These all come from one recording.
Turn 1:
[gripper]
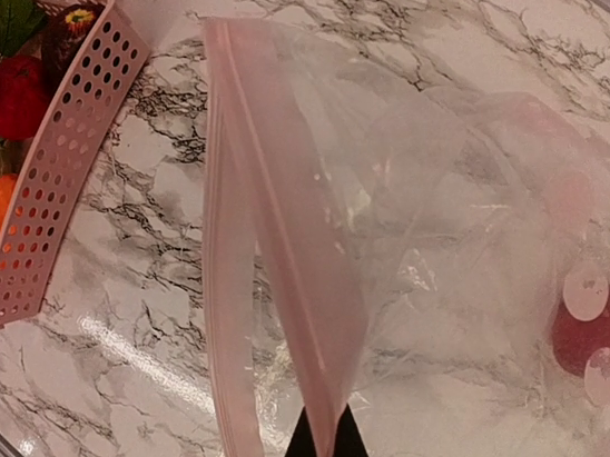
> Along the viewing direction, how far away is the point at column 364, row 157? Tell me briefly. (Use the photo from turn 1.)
Estimated at 27.3 cm.
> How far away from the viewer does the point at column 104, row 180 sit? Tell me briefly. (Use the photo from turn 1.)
Estimated at 29.6 cm.
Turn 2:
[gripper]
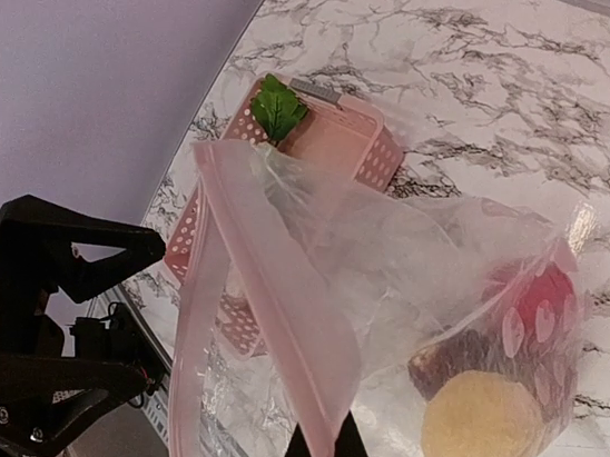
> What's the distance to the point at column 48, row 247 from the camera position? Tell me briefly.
It's 15.8 cm away.
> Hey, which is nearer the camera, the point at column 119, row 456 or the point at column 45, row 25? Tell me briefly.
It's the point at column 45, row 25.
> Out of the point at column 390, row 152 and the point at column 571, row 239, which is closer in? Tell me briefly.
That would be the point at column 571, row 239.
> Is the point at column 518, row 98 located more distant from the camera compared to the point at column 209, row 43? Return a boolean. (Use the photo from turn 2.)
false
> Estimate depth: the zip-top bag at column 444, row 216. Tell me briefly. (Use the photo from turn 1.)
Looks like 26.5 cm.
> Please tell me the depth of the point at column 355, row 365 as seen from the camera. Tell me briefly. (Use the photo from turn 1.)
26.7 cm, roughly.
